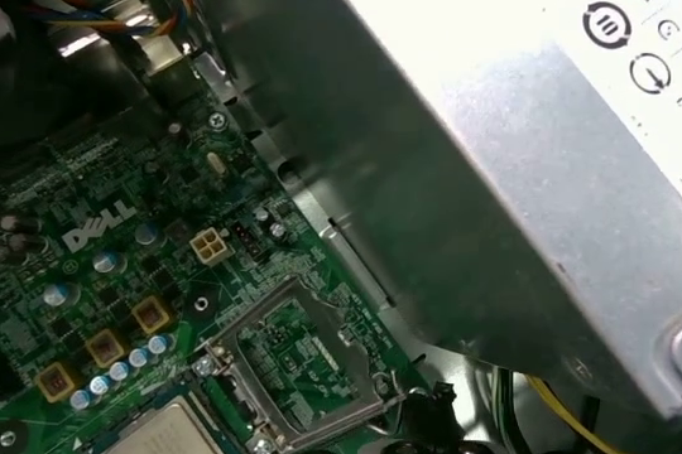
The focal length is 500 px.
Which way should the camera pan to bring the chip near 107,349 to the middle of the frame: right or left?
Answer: left
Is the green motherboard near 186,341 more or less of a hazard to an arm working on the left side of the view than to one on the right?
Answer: more
